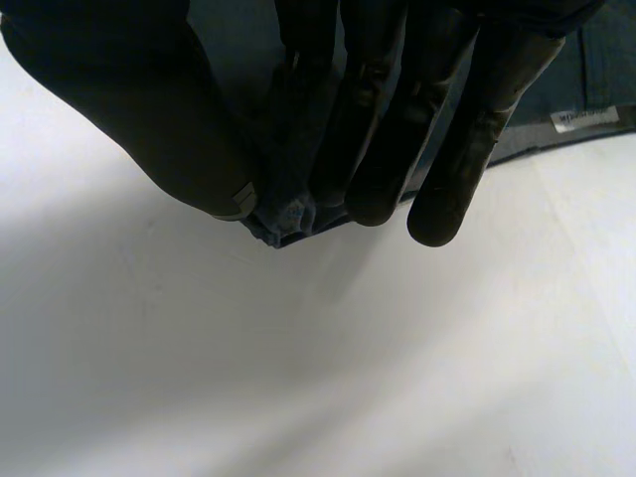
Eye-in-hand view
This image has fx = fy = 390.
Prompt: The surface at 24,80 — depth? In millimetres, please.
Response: 155 mm, roughly.

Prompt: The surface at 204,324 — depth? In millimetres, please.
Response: 157 mm, roughly.

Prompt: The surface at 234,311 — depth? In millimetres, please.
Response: 162 mm, roughly.

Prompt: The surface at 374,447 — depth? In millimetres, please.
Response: 169 mm, roughly.

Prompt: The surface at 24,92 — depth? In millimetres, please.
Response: 154 mm, roughly.

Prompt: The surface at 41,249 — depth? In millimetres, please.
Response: 143 mm, roughly.

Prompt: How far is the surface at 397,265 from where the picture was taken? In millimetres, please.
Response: 195 mm or so.

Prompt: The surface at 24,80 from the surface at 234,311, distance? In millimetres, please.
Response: About 125 mm, straight-line.

